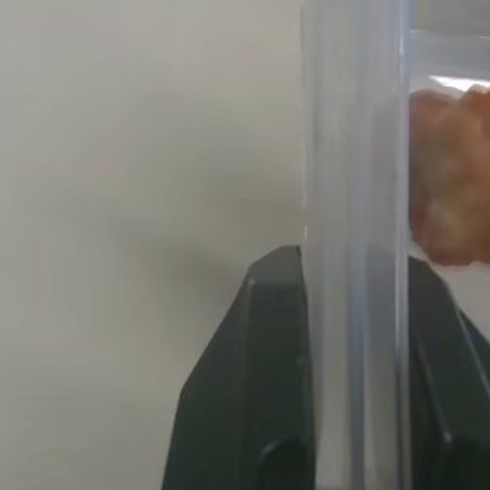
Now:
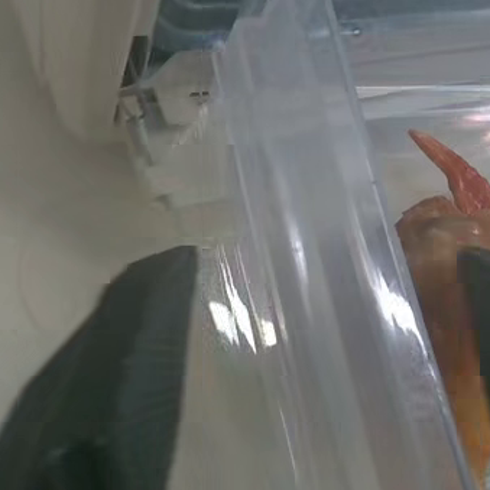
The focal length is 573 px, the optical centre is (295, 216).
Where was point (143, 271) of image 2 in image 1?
on the gripper
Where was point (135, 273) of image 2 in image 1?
on the gripper
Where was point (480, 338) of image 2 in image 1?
on the gripper
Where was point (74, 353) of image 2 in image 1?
on the gripper
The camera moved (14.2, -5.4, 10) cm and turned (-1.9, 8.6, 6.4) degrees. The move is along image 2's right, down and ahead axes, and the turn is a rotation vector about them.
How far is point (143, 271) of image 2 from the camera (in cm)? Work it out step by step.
Match in image 1: it moves with the camera, so can't triangulate
Estimated depth ~ 8.7 cm
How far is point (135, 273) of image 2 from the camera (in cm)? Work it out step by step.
Match in image 1: it moves with the camera, so can't triangulate
Estimated depth ~ 8.6 cm
